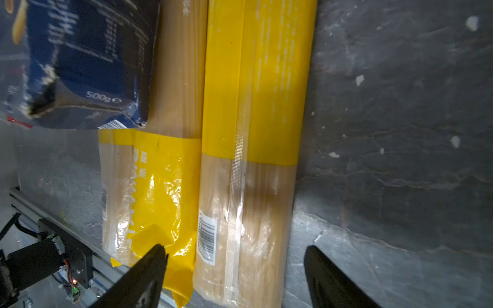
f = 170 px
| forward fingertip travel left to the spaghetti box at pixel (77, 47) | 0.044 m |
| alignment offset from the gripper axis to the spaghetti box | left by 0.082 m, up by 0.094 m |
